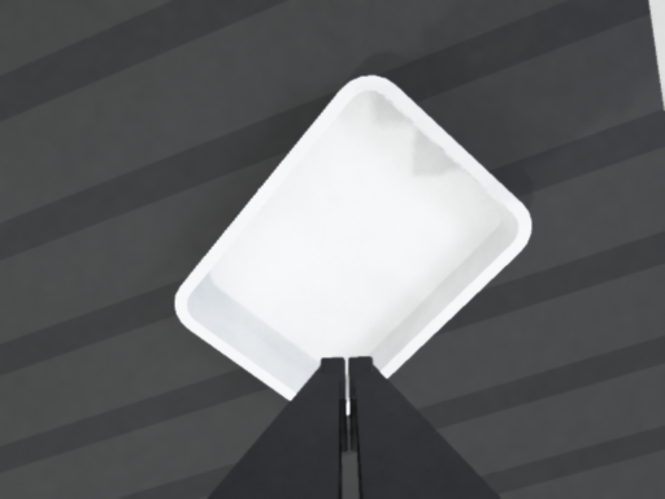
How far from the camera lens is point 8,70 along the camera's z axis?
21.4cm

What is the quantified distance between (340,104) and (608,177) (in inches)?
5.30

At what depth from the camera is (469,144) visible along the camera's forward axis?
0.222 meters

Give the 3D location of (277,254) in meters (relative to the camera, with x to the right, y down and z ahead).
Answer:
(-0.028, 0.002, 0.238)

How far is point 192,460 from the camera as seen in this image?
28.5 centimetres

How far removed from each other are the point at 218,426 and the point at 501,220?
19.4 centimetres

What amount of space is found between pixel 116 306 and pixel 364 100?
165 mm

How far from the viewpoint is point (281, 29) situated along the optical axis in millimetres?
207

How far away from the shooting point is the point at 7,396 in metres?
0.271

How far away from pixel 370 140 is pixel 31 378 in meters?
0.228

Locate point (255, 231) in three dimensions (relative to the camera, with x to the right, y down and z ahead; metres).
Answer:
(-0.038, -0.009, 0.234)

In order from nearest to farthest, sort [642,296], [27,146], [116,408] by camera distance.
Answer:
[27,146] < [642,296] < [116,408]

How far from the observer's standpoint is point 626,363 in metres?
0.260

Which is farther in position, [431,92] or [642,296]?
[642,296]

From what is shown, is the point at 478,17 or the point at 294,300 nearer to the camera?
the point at 478,17

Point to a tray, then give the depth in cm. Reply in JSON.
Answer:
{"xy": [353, 244], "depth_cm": 23.6}

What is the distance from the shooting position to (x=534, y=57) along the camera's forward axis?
0.689ft

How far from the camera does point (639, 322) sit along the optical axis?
0.252m
